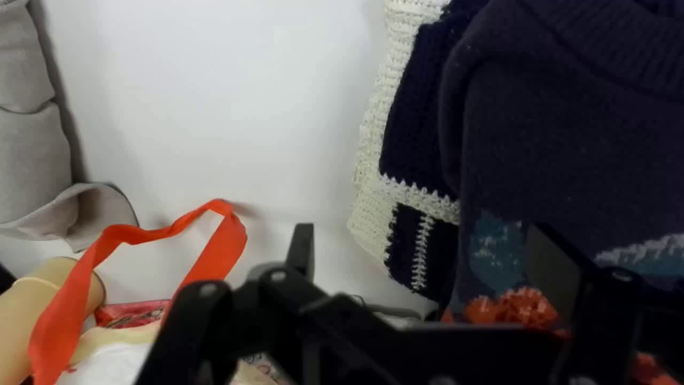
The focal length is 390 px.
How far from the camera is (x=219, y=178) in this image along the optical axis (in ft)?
1.407

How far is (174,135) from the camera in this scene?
0.414 m

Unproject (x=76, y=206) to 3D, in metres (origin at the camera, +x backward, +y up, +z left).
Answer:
(-0.441, -0.013, 0.303)

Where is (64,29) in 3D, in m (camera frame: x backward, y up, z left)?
(-0.382, 0.160, 0.273)

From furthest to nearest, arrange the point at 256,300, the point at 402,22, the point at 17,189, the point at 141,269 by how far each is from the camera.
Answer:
the point at 141,269 → the point at 17,189 → the point at 402,22 → the point at 256,300

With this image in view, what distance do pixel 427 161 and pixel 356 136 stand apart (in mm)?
101

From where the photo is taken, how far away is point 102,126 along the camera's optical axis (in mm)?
425

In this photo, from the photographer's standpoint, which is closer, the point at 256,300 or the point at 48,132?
the point at 256,300

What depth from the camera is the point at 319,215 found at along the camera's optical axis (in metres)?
0.429

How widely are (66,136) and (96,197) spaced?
0.243 feet

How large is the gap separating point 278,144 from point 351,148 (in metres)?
0.076

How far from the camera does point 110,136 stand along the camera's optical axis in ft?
1.409

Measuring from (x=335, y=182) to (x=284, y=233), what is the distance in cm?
9.3

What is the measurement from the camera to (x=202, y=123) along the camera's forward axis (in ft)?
1.318

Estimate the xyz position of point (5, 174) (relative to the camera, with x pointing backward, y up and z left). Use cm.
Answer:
(-37.4, 1.9, 32.3)

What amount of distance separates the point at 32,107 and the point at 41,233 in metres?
0.134

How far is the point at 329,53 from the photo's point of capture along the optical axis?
347 mm

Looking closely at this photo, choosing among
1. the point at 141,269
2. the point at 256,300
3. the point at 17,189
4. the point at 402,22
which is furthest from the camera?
the point at 141,269

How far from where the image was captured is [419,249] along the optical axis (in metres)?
0.341

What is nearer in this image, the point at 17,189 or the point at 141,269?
the point at 17,189

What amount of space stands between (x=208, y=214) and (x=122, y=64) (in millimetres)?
176

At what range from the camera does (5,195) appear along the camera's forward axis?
1.240 feet

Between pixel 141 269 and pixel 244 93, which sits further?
pixel 141 269
